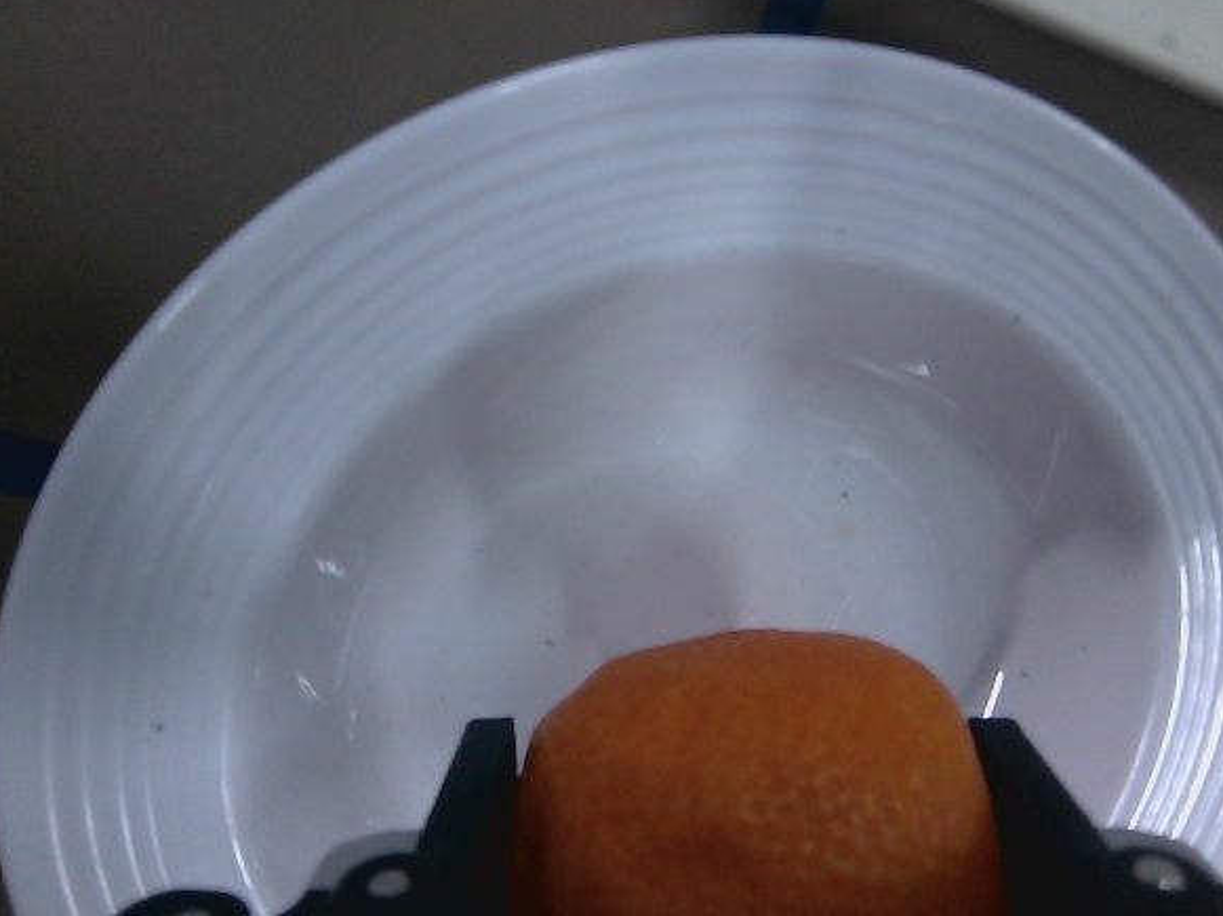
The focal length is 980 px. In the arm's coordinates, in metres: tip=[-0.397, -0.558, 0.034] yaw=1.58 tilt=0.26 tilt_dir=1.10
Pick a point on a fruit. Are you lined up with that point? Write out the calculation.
Fruit: at (748, 778)
Going straight down, the gripper lands at: (688, 677)
Offset right in the picture ≈ -0.008 m (as if seen from straight overhead; perspective puts the point's pixel right of the landing spot)
Offset up in the picture ≈ 0.021 m (as if seen from straight overhead; perspective puts the point's pixel below the landing spot)
Picture right, in the arm's axes = (cos(yaw), sin(yaw)) = (cos(1.58), sin(1.58)) = (-0.009, 1.000)
Picture up, in the arm's axes = (-sin(yaw), cos(yaw)) = (-1.000, -0.009)
Move = offset right × picture right + offset up × picture up = -0.008 × (-0.009, 1.000) + 0.021 × (-1.000, -0.009) = (-0.021, -0.008) m
Goal = tip + move = (-0.397, -0.558) + (-0.021, -0.008) = (-0.418, -0.566) m
Distance to move = √((-0.021)² + (-0.008)²) = 0.022 m
Lined up (within 0.02 m)? 0.022 ≥ 0.02, so no
